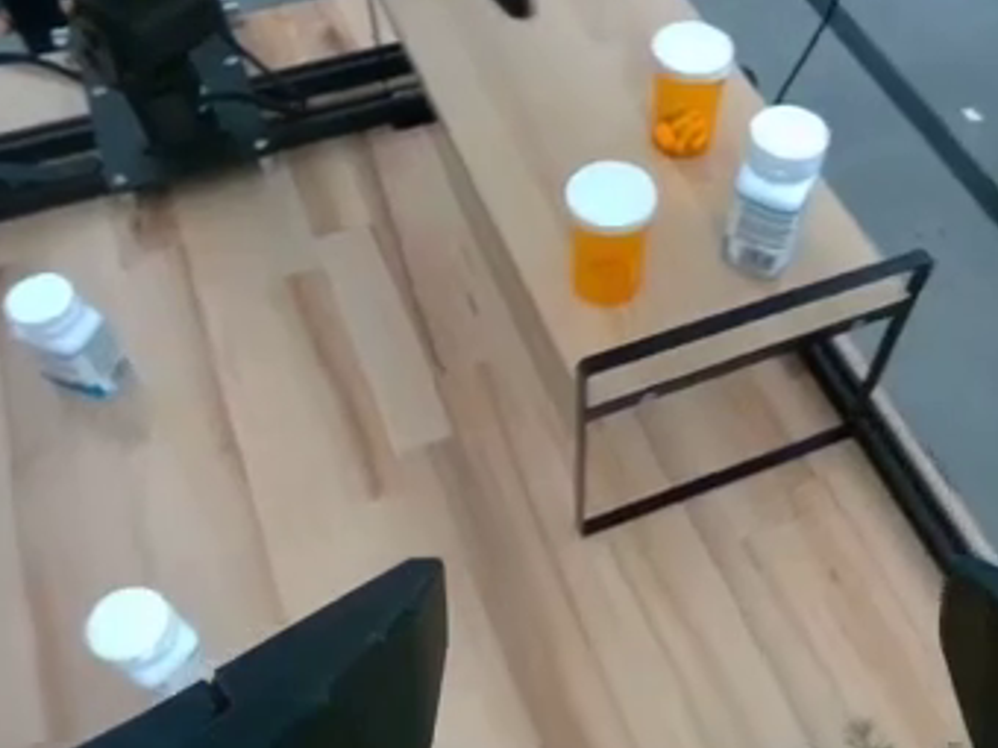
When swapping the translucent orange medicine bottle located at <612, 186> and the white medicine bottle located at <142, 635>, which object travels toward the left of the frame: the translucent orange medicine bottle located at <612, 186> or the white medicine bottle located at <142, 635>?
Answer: the translucent orange medicine bottle
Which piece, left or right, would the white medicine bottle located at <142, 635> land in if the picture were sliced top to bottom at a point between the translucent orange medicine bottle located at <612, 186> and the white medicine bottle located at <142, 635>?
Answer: left
